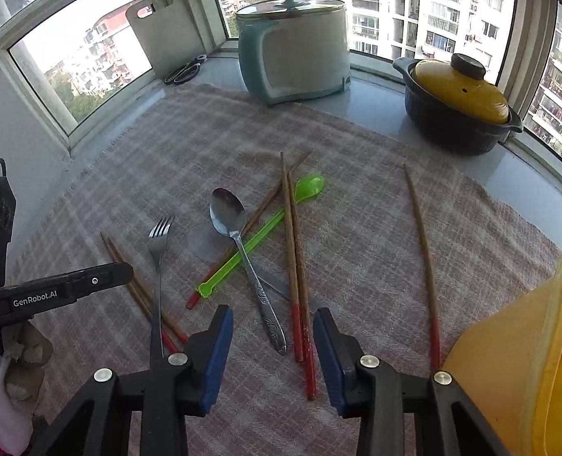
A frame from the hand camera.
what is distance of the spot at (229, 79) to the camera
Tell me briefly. Depth: 44.4 centimetres.
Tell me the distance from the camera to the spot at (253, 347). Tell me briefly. 19.3 centimetres.
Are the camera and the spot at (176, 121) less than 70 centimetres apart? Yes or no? yes
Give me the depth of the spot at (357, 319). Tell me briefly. Roughly 19.4 centimetres from the viewpoint.
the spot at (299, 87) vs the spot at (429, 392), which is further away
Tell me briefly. The spot at (299, 87), it's more distant.
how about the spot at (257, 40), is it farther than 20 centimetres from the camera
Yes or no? yes
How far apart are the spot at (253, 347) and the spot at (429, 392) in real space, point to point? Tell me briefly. Around 15.8 centimetres.
